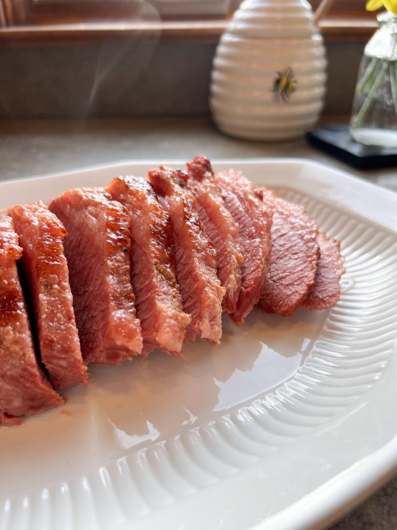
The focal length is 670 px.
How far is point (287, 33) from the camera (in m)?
0.541
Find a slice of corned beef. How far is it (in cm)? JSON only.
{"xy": [49, 293], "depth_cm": 33.2}
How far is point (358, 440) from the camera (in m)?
0.317
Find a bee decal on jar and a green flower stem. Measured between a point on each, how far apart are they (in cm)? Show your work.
Bee decal on jar: at (284, 85), depth: about 55.2 cm
Green flower stem: at (371, 95), depth: about 53.4 cm
Offset across the image: about 6.8 cm
Depth offset = 55.2 - 53.4 = 1.8 cm
Total distance = sqrt(offset across the image^2 + depth offset^2) = sqrt(6.8^2 + 1.8^2) = 7.0 cm
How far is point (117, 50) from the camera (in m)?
0.612
